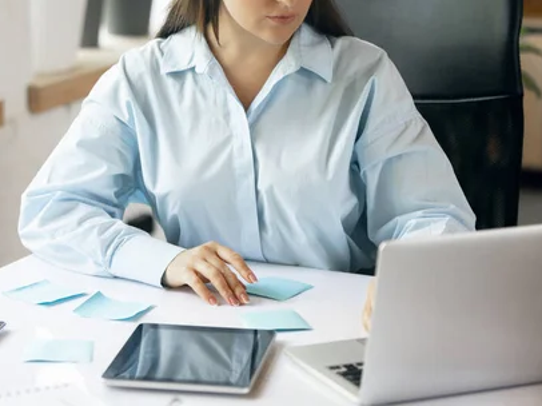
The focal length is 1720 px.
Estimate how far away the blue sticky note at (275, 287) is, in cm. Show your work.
Edges: (245, 285), (312, 287)
Physical size ≈ 12.6 cm
Size in pixels = √((312 − 245)² + (287 − 285)²) = 67 px
Distance from the camera = focal length × physical size ÷ size in pixels = 1720 × 12.6 ÷ 67 = 323.5 cm
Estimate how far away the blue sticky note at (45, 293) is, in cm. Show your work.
Edges: (4, 292), (86, 293)
Physical size ≈ 15.5 cm
Size in pixels = √((86 − 4)² + (293 − 292)²) = 82 px
Distance from the camera = focal length × physical size ÷ size in pixels = 1720 × 15.5 ÷ 82 = 325.1 cm
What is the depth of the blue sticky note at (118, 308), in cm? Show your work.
Edges: (81, 302), (149, 311)
Physical size ≈ 12.4 cm
Size in pixels = √((149 − 81)² + (311 − 302)²) = 69 px
Distance from the camera = focal length × physical size ÷ size in pixels = 1720 × 12.4 ÷ 69 = 309.1 cm
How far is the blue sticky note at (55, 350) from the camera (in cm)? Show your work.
Edges: (26, 349), (93, 351)
Physical size ≈ 11.3 cm
Size in pixels = √((93 − 26)² + (351 − 349)²) = 67 px
Distance from the camera = focal length × physical size ÷ size in pixels = 1720 × 11.3 ÷ 67 = 290.1 cm
